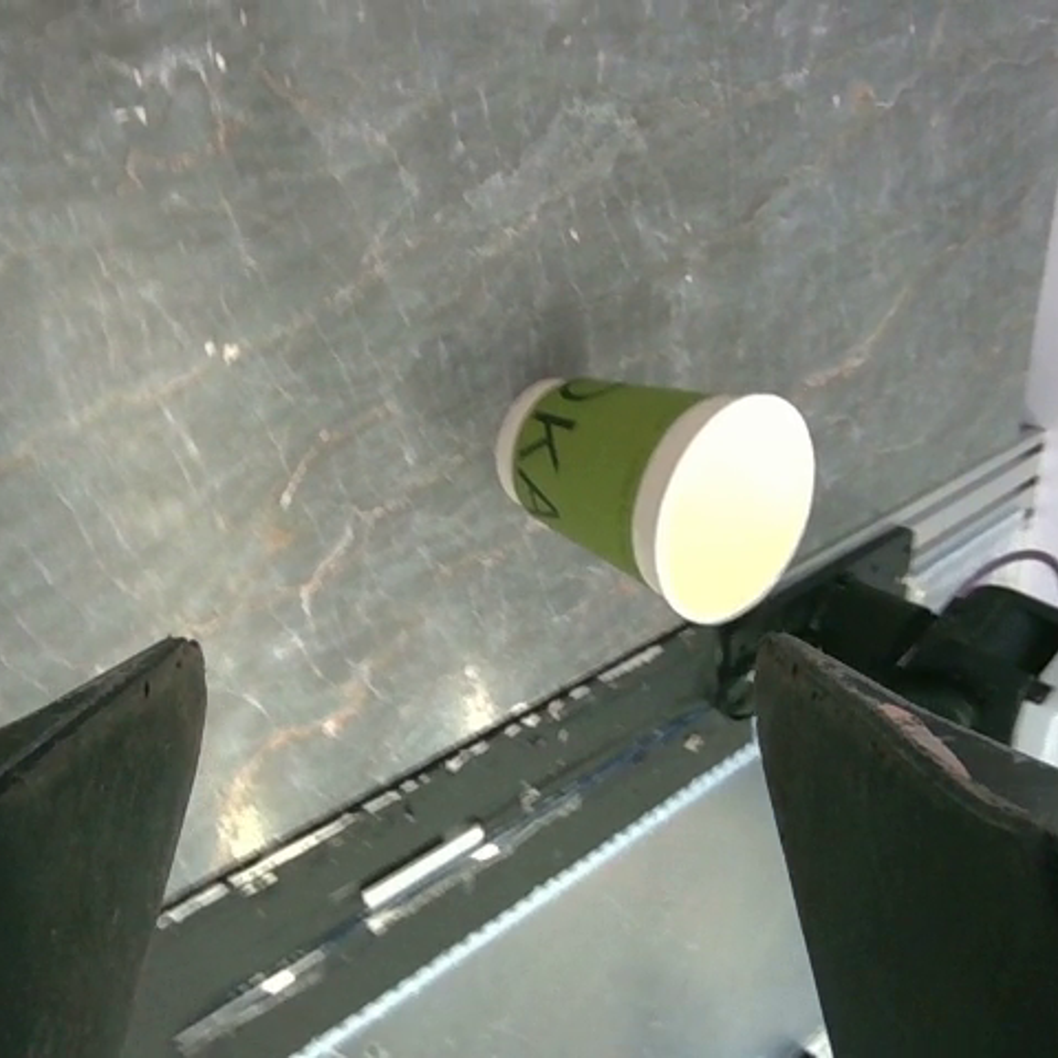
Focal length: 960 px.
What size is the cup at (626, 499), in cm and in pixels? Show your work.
Actual span ≈ 12.5 cm
Opposite edges: (503, 488), (806, 515)
Span in pixels = √((806 - 503)² + (515 - 488)²) = 304 px
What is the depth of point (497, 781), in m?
0.483
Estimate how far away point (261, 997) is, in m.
0.423
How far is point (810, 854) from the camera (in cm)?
12.2
